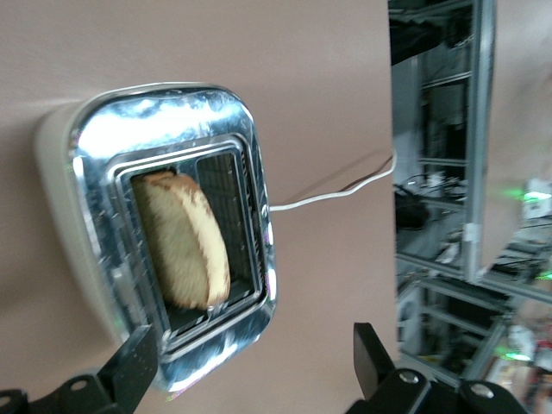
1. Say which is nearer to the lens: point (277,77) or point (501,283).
point (277,77)
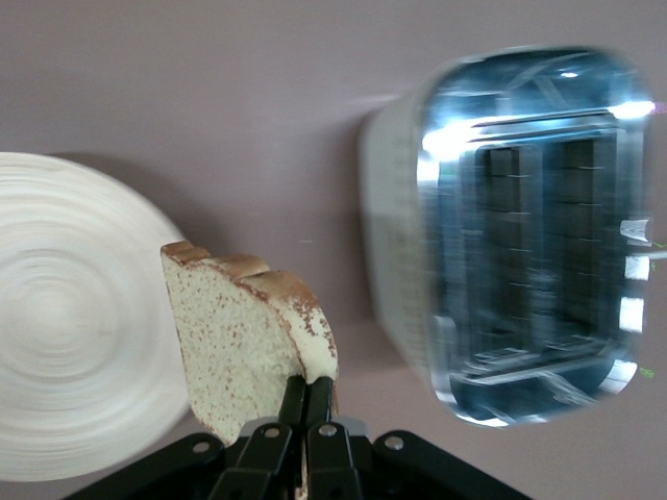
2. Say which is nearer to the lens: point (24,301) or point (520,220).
point (520,220)
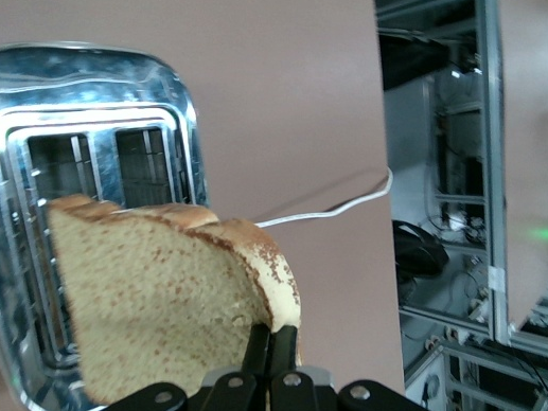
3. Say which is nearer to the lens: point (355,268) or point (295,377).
point (295,377)
